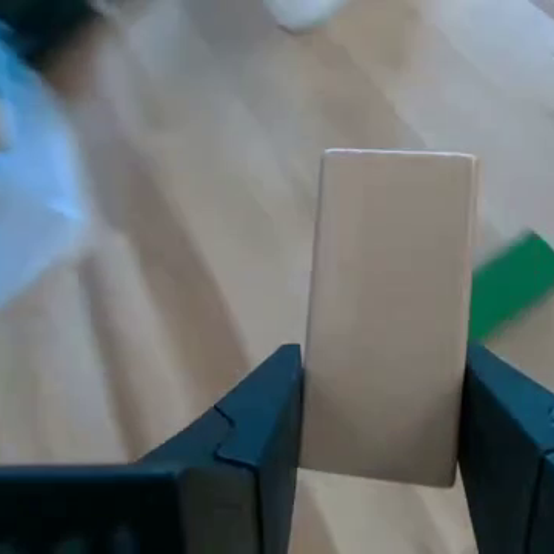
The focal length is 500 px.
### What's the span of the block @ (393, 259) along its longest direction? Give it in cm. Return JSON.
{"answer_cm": 6.1}

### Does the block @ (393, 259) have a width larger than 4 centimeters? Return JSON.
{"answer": false}

